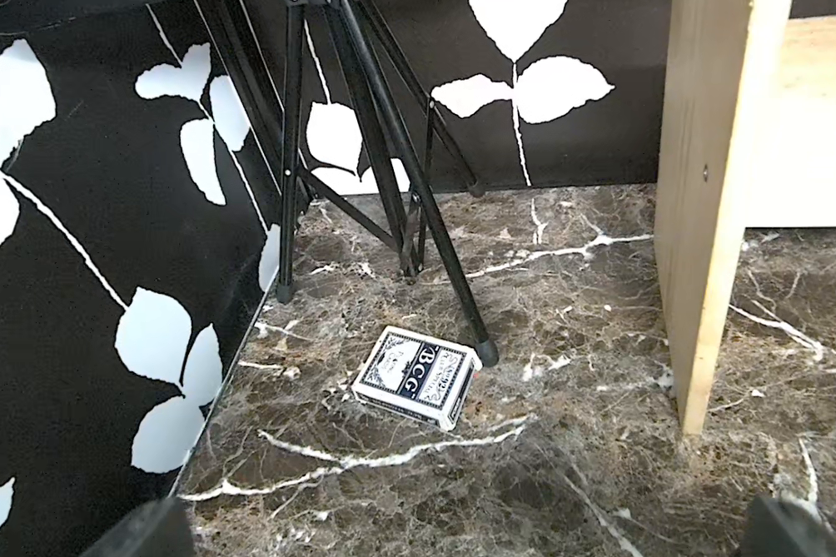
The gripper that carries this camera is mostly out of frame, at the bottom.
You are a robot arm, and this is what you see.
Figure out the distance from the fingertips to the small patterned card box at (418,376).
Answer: 389 millimetres, roughly.
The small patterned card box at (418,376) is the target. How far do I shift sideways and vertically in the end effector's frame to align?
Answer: The gripper should go 46 millimetres left and 243 millimetres down.
